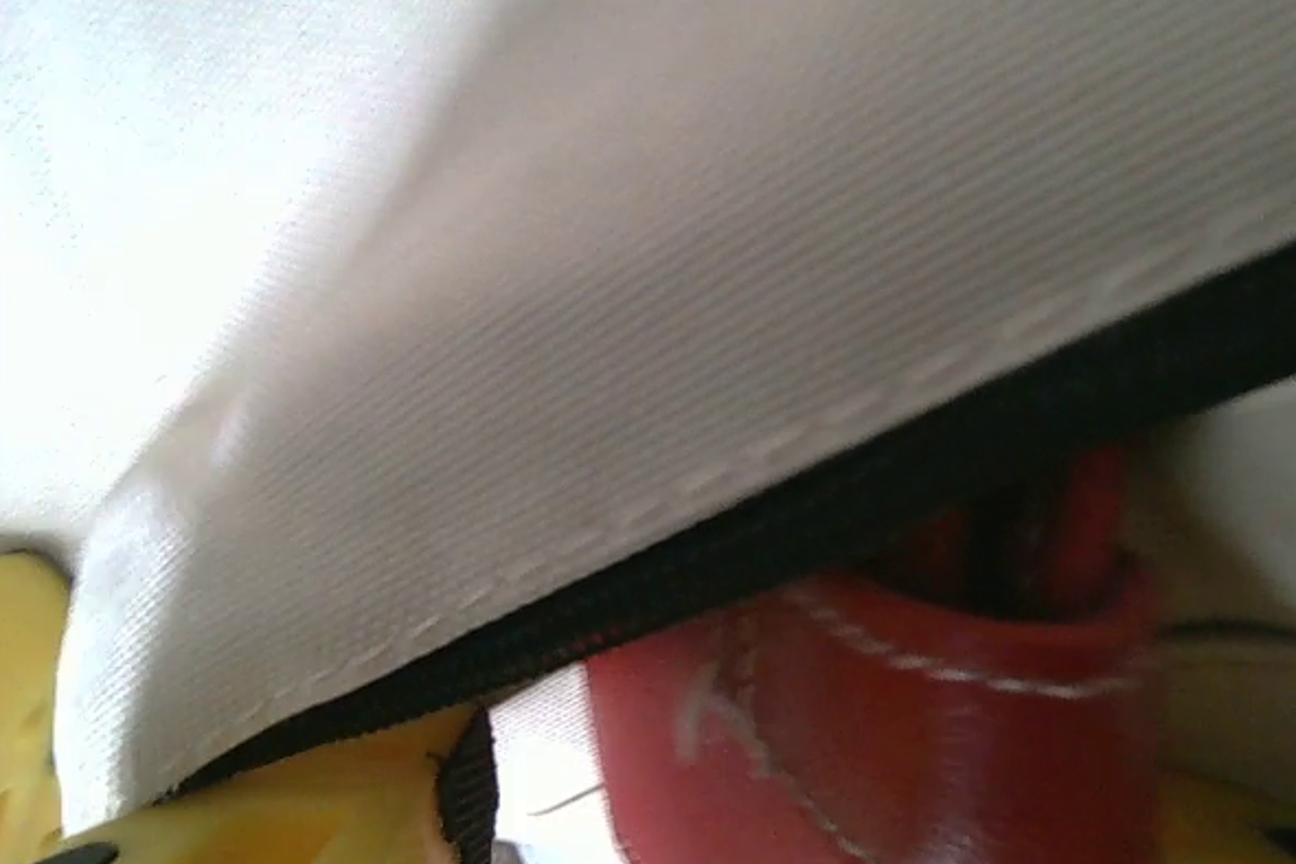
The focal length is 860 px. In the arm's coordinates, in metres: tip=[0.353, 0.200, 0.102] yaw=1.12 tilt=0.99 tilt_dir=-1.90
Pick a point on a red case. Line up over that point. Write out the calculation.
Red case: at (887, 746)
Where the gripper would land: (683, 740)
Offset right in the picture ≈ 0.027 m
Offset up in the picture ≈ 0.027 m
Picture right, in the arm's axes = (cos(yaw), sin(yaw)) = (cos(1.12), sin(1.12)) = (0.436, 0.900)
Picture up, in the arm's axes = (-sin(yaw), cos(yaw)) = (-0.900, 0.436)
Move = offset right × picture right + offset up × picture up = 0.027 × (0.436, 0.900) + 0.027 × (-0.900, 0.436) = (-0.013, 0.036) m
Goal = tip + move = (0.353, 0.200) + (-0.013, 0.036) = (0.340, 0.236) m
Distance to move = √((-0.013)² + 0.036²) = 0.038 m
Already lined up (within 0.02 m)? 0.038 ≥ 0.02, so no
